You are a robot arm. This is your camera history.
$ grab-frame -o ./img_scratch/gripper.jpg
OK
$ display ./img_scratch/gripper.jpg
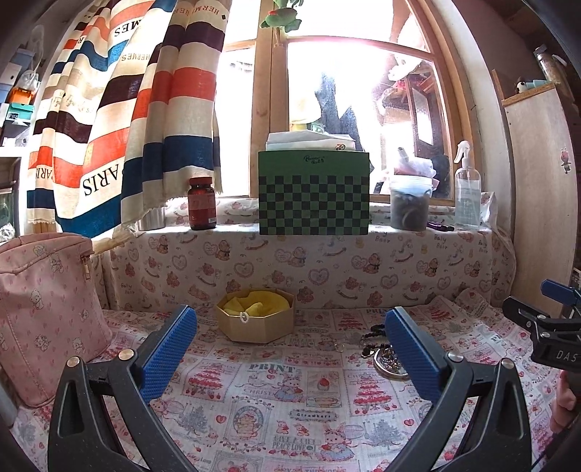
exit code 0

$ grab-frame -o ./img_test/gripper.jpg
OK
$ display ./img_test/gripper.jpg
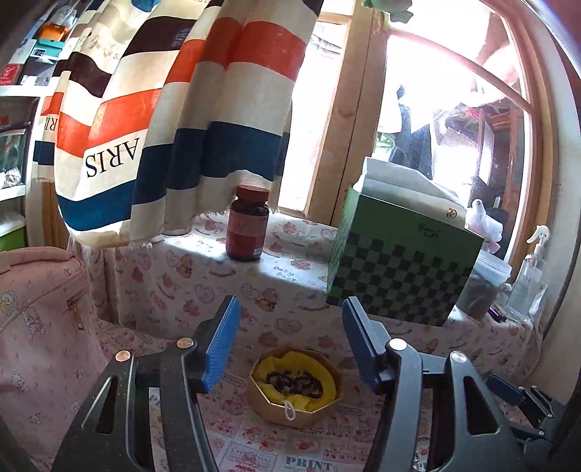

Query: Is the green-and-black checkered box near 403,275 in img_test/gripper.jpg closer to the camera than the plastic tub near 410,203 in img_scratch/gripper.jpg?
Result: yes
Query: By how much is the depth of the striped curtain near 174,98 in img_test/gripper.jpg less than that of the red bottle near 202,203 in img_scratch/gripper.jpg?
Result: 8.1 inches
